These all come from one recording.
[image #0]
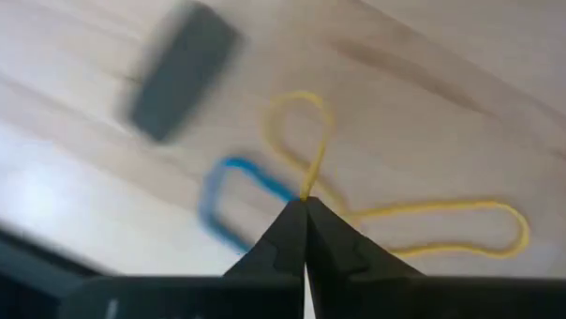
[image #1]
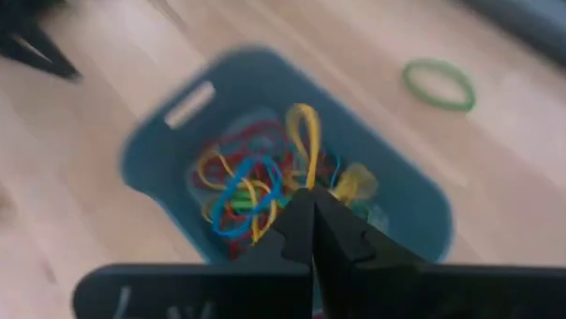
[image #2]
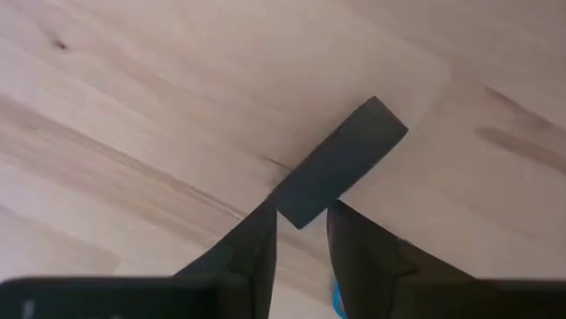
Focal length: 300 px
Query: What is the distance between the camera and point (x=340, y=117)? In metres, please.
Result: 0.124 m
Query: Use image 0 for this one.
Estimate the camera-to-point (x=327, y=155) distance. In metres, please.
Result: 0.130 m
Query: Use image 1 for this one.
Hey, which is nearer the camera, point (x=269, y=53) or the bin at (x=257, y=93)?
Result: point (x=269, y=53)
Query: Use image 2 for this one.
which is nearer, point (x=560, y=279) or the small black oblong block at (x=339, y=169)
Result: the small black oblong block at (x=339, y=169)
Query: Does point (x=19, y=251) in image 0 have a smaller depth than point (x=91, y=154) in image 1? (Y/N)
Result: Y
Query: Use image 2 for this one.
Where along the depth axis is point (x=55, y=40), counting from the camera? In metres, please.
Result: 0.115 m
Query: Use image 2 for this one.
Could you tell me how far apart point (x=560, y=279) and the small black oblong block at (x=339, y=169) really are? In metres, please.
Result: 0.126 m
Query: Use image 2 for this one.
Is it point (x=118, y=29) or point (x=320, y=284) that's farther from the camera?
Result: point (x=320, y=284)
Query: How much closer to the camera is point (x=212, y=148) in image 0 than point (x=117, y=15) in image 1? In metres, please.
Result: 0.220 m
